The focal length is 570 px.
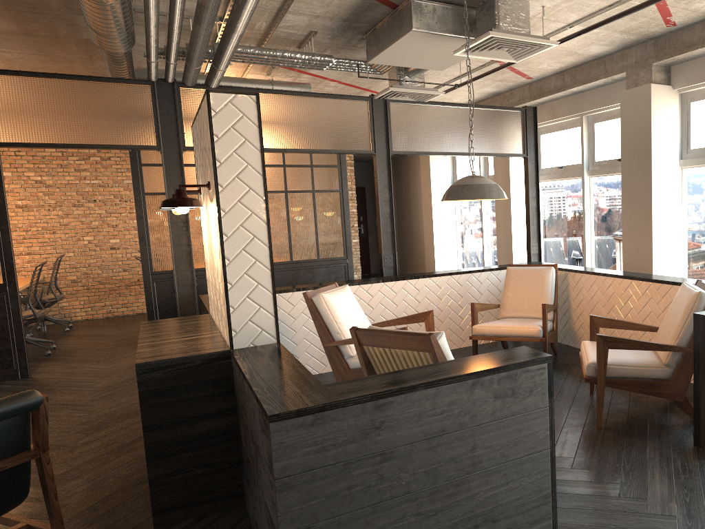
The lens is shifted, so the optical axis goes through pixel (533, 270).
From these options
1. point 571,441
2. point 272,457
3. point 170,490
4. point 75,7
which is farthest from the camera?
point 75,7

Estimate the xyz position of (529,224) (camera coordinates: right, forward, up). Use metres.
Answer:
(-0.06, 7.41, 0.59)

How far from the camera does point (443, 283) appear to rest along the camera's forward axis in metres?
6.01

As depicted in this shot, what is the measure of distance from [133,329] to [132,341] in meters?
0.93

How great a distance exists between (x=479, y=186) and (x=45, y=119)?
3.77 metres

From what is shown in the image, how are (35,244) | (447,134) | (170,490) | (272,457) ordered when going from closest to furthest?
(272,457) < (170,490) < (447,134) < (35,244)

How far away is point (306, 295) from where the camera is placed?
4390 millimetres

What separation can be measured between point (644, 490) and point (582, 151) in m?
5.11

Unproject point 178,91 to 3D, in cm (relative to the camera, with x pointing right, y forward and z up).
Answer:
(-324, 522, 162)

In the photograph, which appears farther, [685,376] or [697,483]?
[685,376]

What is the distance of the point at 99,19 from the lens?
3.60 m

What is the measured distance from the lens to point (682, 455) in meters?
3.38

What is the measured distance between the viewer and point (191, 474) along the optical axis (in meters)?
2.86

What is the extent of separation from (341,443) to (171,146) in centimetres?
447

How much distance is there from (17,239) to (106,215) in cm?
111

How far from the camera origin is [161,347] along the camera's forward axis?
3.02 meters

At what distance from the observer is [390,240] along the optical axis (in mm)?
6438

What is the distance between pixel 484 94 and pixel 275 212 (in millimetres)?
3287

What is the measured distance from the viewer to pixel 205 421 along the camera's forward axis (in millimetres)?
2880

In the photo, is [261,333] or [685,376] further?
[685,376]

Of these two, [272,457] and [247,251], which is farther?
[247,251]

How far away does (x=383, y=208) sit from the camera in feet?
20.9

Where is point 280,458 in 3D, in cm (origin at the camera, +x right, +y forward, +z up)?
(-87, 197, -65)
